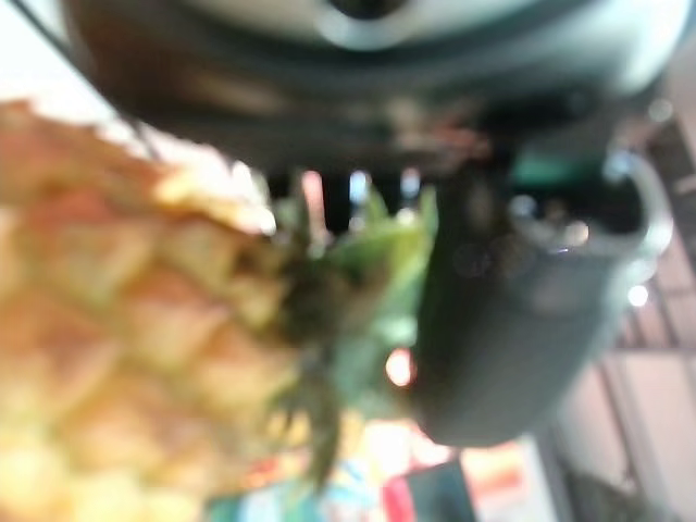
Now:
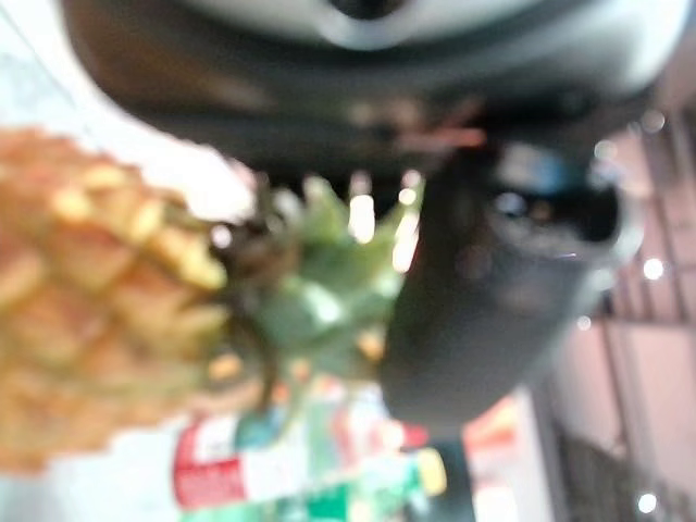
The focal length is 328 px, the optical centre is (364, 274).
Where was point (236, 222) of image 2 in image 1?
moved
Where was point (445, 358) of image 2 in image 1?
on the gripper
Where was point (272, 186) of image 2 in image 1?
on the gripper
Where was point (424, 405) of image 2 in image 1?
on the gripper
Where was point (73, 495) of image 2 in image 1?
out of view
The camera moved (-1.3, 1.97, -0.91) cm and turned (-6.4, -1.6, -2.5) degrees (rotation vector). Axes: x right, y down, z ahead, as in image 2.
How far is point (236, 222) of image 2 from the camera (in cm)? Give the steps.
Same point in image 1: it moved, so can't triangulate
Estimated depth ≈ 10.7 cm
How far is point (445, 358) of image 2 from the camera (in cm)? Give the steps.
Same point in image 1: it moves with the camera, so can't triangulate
Estimated depth ≈ 7.0 cm
